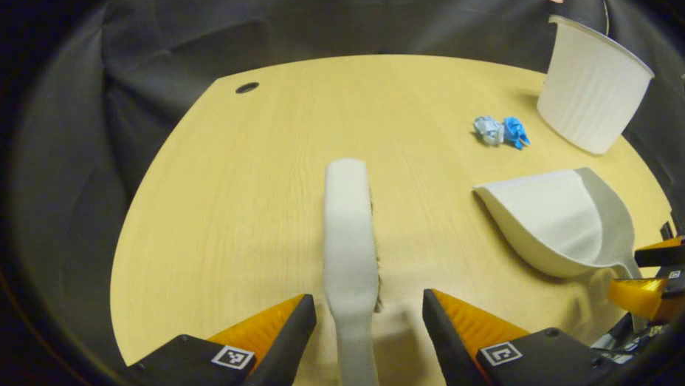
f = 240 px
camera depth of the white small broom near 348,231 (inches) ... 7
farther item, the wooden desk near 241,216 vs the surface at 314,277 ... wooden desk near 241,216
distance camera to the dustpan near 551,223 (inches) ... 7
the surface at 249,132 camera depth (inches) ... 13
the surface at 293,316 depth from viewpoint (inches) ... 5
the surface at 201,311 depth value (inches) ... 7
distance from camera to the surface at 455,84 (inches) ... 17
